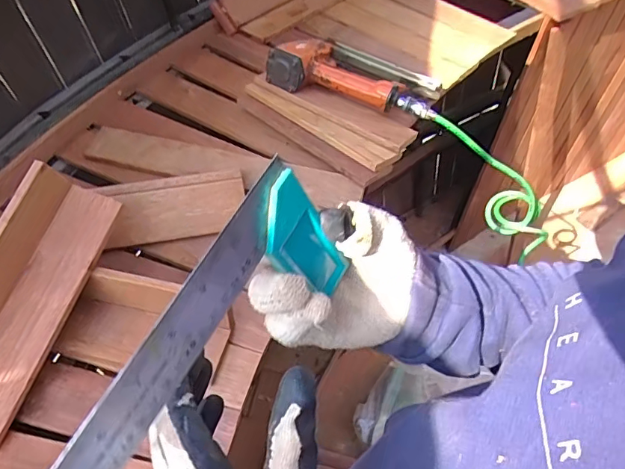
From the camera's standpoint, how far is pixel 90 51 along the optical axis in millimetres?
818

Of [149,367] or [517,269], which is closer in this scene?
[149,367]

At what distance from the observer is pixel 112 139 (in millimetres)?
733

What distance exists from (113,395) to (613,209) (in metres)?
1.991

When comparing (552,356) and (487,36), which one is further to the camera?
(487,36)

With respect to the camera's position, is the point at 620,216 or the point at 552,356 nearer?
the point at 552,356

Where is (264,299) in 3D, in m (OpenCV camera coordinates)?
(-0.028, 0.037, 0.286)

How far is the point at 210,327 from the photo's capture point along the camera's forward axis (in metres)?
0.252

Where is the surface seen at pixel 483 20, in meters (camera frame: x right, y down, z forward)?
(0.333, -0.418, 0.966)

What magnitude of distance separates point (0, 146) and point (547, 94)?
1.135m

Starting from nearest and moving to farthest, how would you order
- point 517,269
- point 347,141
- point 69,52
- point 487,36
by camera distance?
point 517,269, point 347,141, point 69,52, point 487,36

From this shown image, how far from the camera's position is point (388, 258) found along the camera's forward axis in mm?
338

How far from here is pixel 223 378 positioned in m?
0.530

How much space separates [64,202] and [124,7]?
0.481 meters

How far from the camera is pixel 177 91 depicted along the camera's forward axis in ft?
2.776

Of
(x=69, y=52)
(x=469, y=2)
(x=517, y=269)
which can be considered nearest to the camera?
(x=517, y=269)

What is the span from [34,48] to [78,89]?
0.270ft

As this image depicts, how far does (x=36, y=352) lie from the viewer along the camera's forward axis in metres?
0.499

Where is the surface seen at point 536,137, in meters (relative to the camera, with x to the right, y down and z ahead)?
(0.596, -0.260, 1.319)

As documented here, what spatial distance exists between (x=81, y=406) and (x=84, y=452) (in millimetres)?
344

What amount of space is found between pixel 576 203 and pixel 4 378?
72.98 inches

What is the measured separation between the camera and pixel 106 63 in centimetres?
84.6

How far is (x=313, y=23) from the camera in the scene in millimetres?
964
